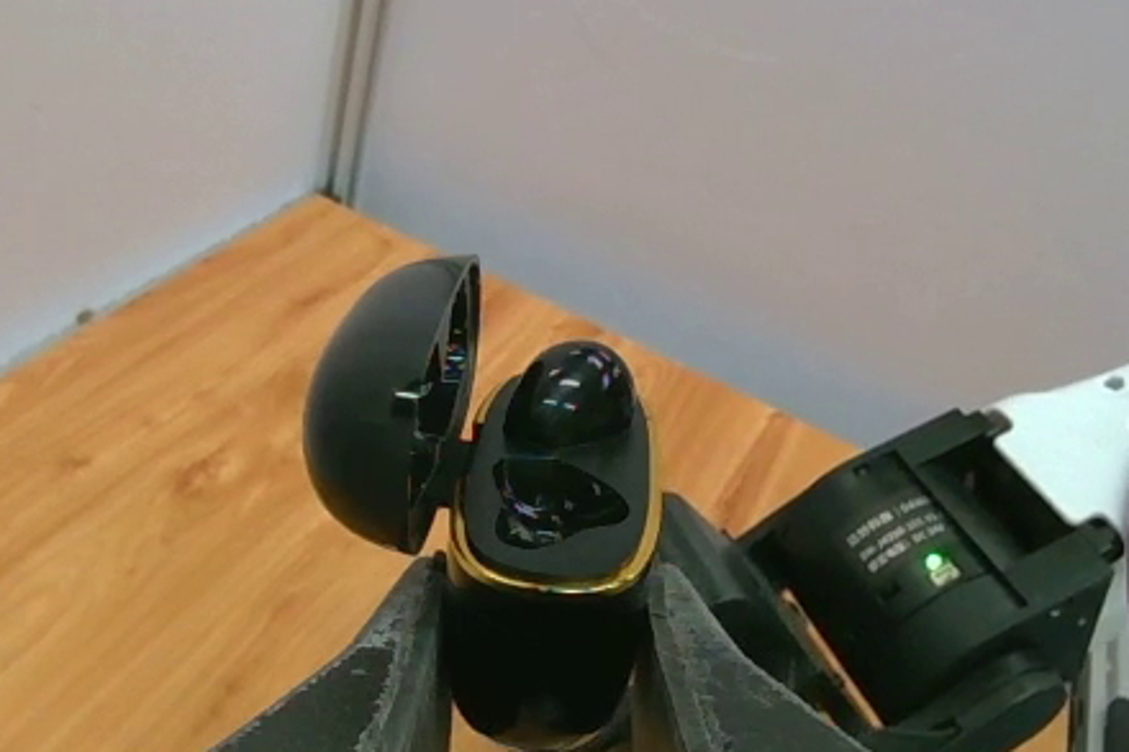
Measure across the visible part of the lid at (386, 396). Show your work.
True size ~ 1.7 cm
Opposite edges: (312, 383), (467, 410)
Size in the image = sqrt((467 - 312)**2 + (410 - 383)**2) = 157 px
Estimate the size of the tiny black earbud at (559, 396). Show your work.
True size ~ 1.4 cm
Opposite edges: (505, 409), (633, 380)
Size in the image = sqrt((633 - 505)**2 + (409 - 380)**2) = 131 px
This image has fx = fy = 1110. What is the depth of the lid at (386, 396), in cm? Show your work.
Depth = focal length * true size / size in the image = 1110 * 1.7 / 157 = 12.0 cm
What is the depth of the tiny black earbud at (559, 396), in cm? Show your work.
Depth = focal length * true size / size in the image = 1110 * 1.4 / 131 = 11.9 cm
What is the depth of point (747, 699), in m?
0.100
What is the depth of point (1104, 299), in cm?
82.2
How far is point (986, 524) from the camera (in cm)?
29.9
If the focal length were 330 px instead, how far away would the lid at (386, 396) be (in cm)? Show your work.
Depth = focal length * true size / size in the image = 330 * 1.7 / 157 = 3.6 cm
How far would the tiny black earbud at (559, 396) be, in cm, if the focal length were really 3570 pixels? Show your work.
Depth = focal length * true size / size in the image = 3570 * 1.4 / 131 = 38.2 cm
